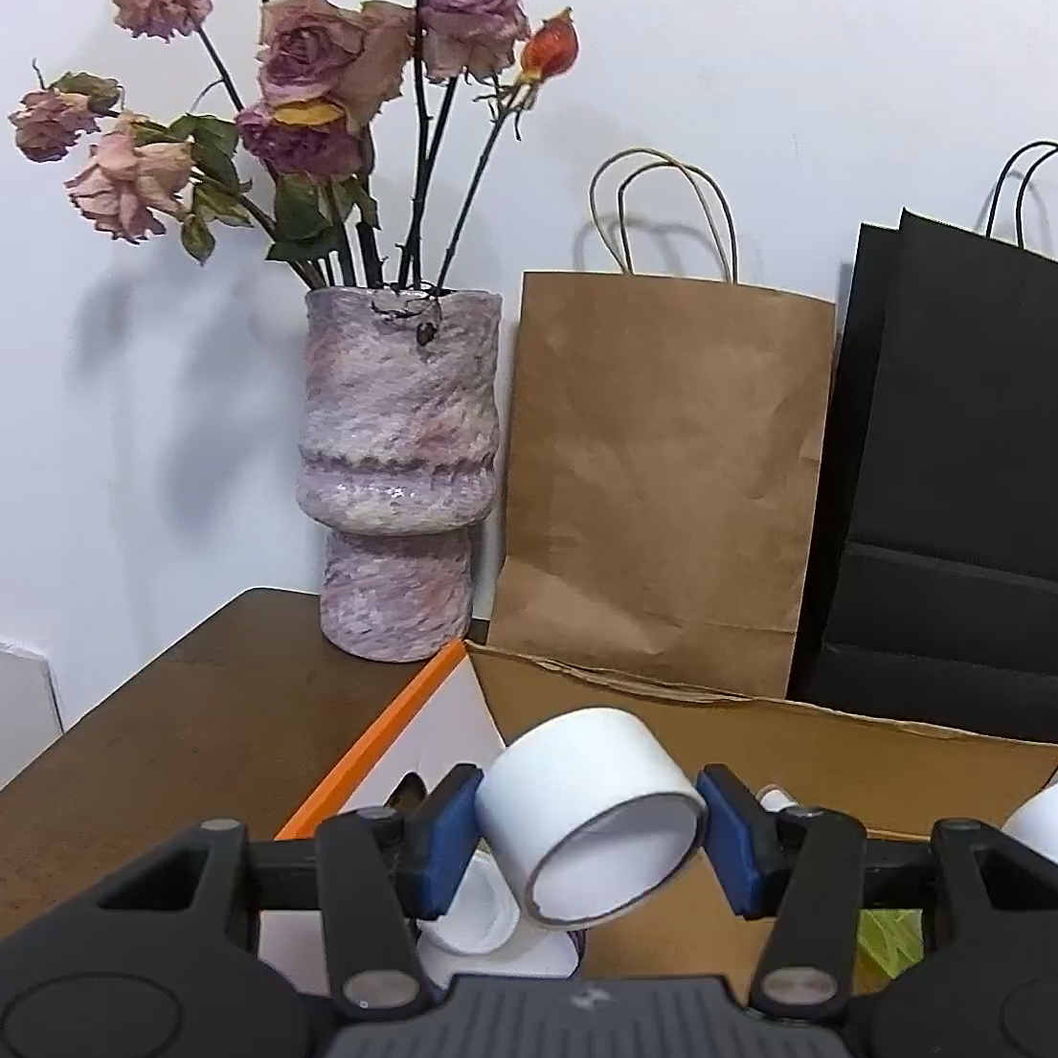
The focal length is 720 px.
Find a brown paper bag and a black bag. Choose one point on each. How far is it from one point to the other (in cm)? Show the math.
Brown paper bag: pixel (669, 404), depth ≈ 43.2 cm
Black bag: pixel (1020, 413), depth ≈ 35.9 cm
Gap across the image ≈ 20.6 cm
Depth gap = 43.2 - 35.9 = 7.3 cm
Distance = sqrt(gap across the image^2 + depth gap^2) = sqrt(20.6^2 + 7.3^2) = 21.9 cm
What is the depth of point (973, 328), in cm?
34.8
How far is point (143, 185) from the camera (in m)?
0.269
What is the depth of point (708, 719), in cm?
34.2
